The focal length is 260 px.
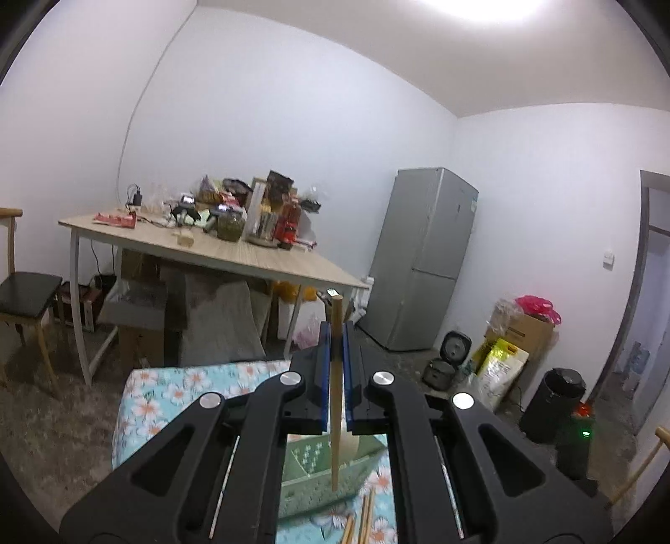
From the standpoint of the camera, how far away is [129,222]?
30.00 inches

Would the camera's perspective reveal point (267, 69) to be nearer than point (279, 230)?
No

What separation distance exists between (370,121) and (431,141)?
0.810 m

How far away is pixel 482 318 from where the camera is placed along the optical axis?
6.632ft

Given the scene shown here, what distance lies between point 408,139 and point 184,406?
9.218 ft

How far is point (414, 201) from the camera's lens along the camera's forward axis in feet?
7.034

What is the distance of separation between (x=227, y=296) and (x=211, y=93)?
166.9cm

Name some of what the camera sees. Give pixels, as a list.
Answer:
- green caddy (323, 469)

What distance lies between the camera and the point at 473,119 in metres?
2.374

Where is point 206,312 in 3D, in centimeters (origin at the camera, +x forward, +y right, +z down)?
(113.5, -64.1, 22.9)

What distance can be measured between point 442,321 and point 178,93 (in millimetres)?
3237

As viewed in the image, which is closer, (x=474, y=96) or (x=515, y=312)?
(x=515, y=312)

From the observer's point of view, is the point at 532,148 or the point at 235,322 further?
the point at 532,148

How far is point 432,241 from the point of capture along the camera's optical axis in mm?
1998

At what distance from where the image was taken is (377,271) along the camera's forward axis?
245.3 centimetres

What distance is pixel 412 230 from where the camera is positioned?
6.930 feet

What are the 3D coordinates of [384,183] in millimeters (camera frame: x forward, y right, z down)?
(2429, 474, -814)

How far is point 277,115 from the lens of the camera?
1.863 m
